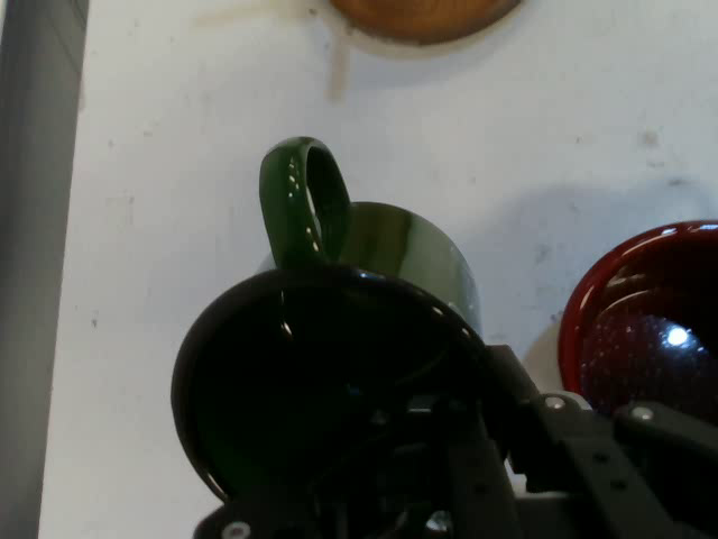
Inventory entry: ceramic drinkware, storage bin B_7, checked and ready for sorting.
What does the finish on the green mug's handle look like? smooth and glossy
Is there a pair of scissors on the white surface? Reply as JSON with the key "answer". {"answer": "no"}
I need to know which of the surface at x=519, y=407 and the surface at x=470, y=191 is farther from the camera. surface at x=470, y=191
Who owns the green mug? The photo can't show who owns the mug, so I can't tell.
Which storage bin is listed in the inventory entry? bin B_7
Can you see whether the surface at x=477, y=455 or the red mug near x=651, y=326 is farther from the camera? red mug near x=651, y=326
